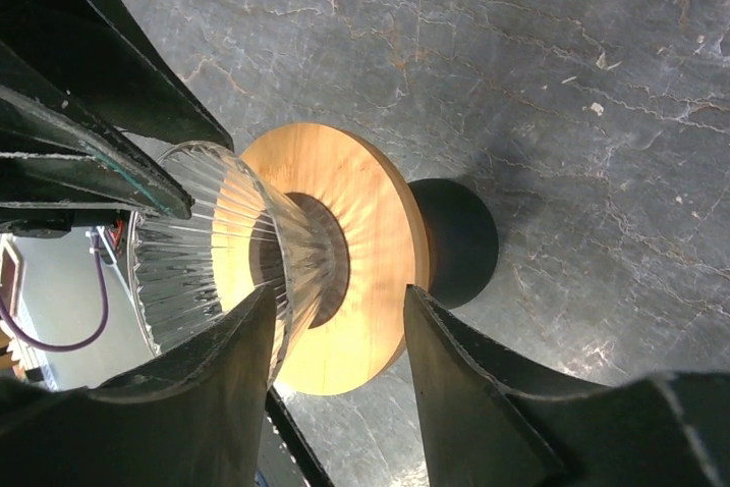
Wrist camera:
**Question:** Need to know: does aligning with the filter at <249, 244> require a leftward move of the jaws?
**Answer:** yes

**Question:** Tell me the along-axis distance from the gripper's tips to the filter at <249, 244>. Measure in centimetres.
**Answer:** about 5.1 centimetres

